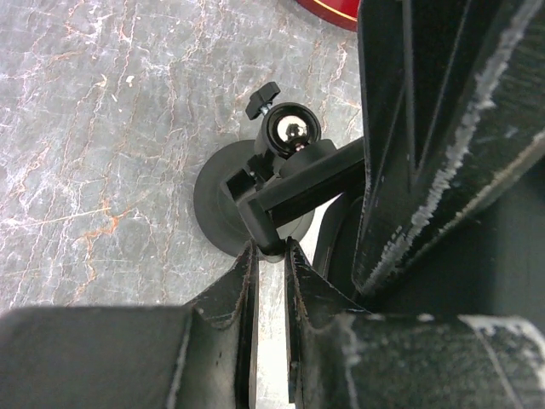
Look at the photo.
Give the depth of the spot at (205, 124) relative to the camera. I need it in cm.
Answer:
about 31.8 cm
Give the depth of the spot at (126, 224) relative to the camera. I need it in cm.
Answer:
about 29.6 cm
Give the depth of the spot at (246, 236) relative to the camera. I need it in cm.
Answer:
about 30.0 cm
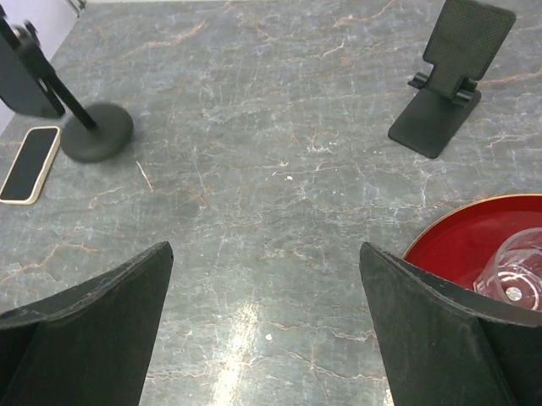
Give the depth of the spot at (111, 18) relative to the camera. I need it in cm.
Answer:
about 71.4 cm
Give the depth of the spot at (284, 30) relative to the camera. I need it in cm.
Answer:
about 56.5 cm
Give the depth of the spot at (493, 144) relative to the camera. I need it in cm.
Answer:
about 40.0 cm
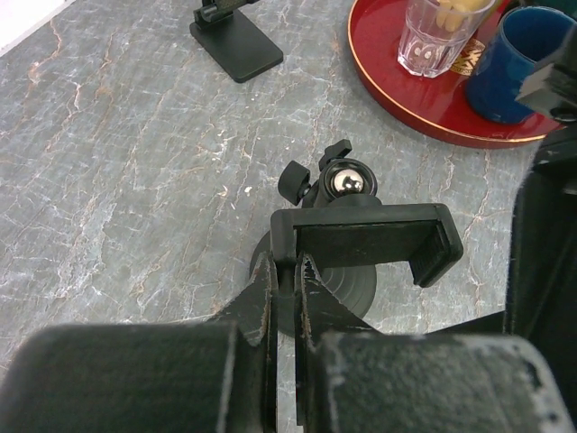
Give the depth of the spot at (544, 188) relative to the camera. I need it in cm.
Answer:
about 9.1 cm
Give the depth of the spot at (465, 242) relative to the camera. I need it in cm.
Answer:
about 34.0 cm
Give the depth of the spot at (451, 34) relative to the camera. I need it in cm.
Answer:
about 36.9 cm
